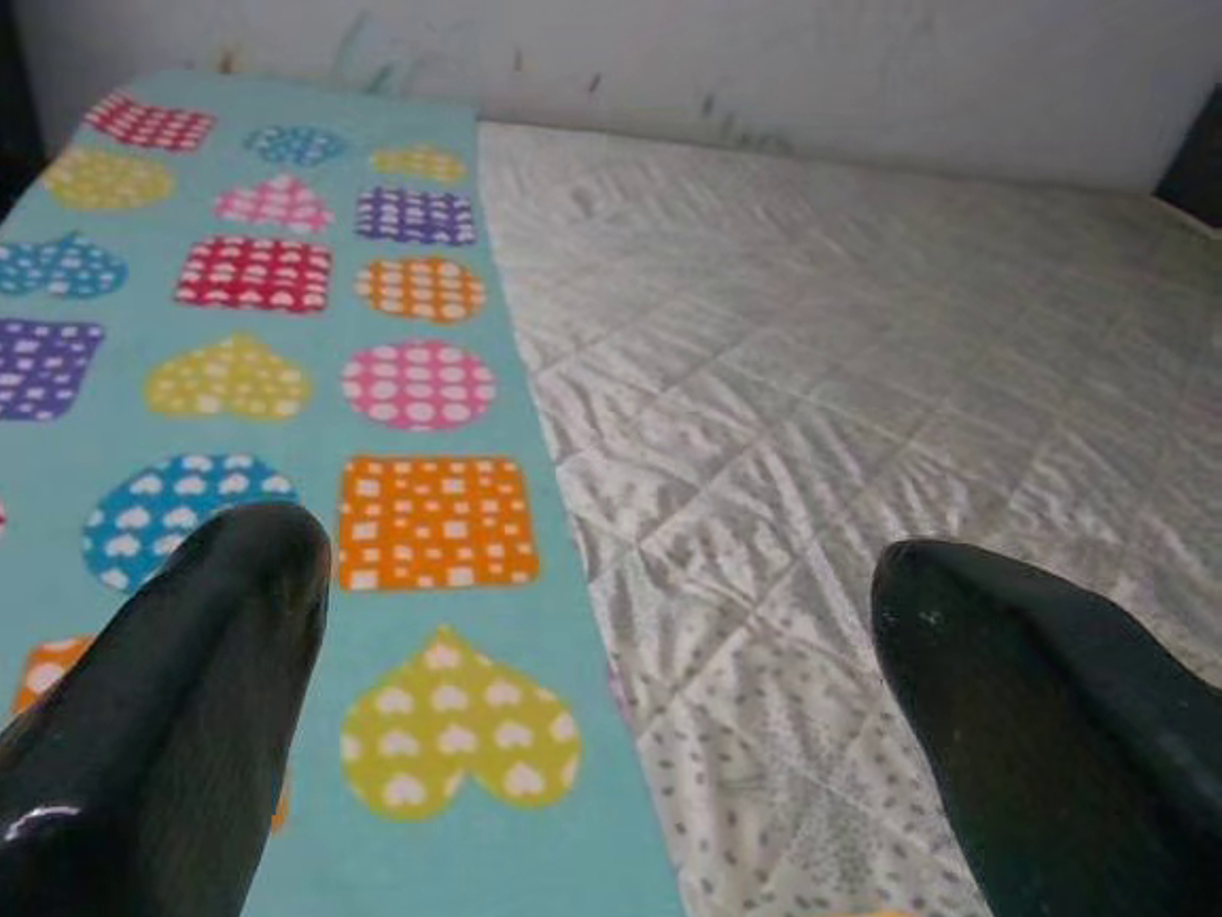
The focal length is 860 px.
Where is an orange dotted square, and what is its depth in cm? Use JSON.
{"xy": [427, 521], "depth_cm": 59.6}
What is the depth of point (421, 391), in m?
0.71
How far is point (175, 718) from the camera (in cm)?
6.3
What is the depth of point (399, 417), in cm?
68.4
